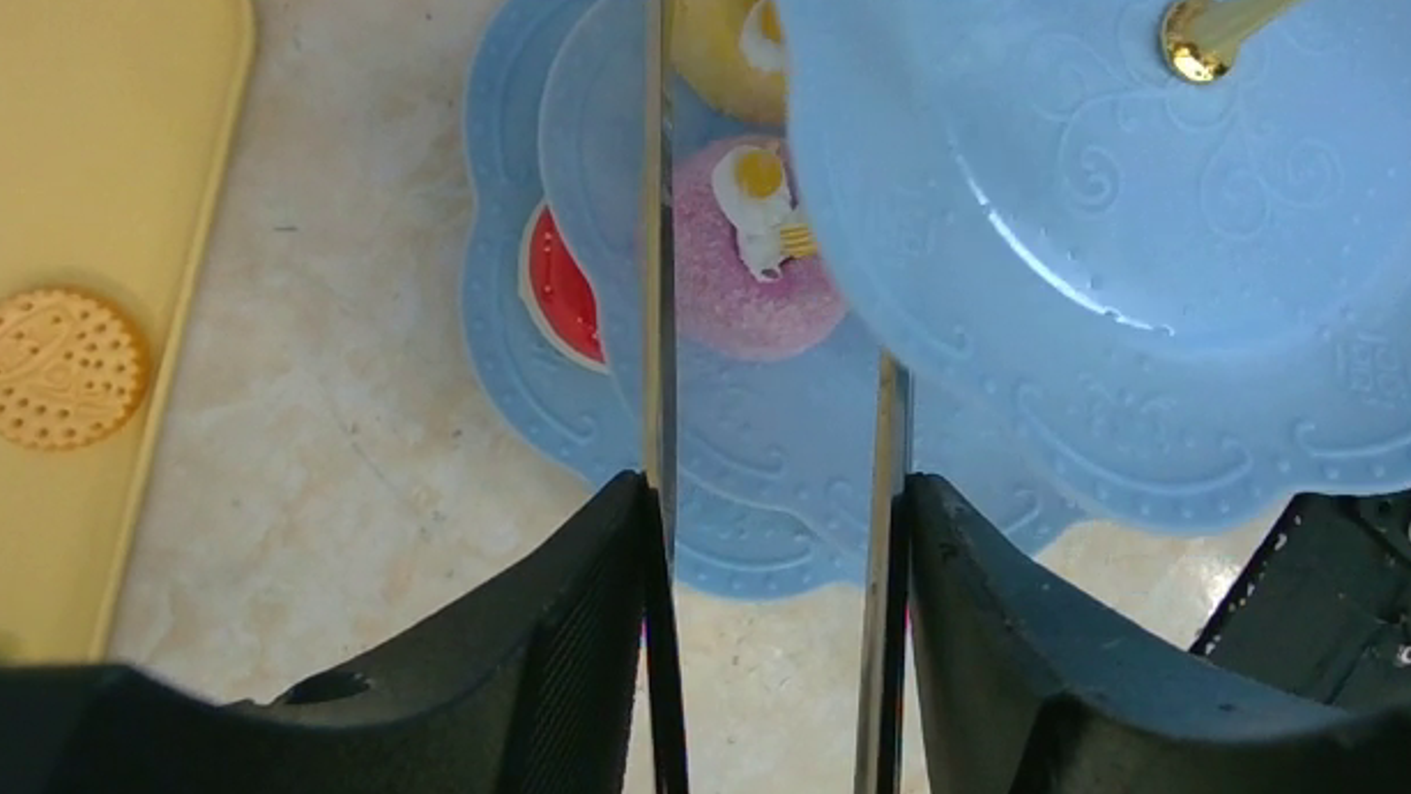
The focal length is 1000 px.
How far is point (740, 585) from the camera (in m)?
0.336
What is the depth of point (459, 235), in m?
0.331
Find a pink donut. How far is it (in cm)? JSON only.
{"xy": [730, 300], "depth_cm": 24.1}
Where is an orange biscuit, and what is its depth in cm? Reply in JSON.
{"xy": [60, 360], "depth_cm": 29.1}
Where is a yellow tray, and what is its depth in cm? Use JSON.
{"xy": [19, 14], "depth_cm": 29.6}
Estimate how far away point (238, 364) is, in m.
0.315
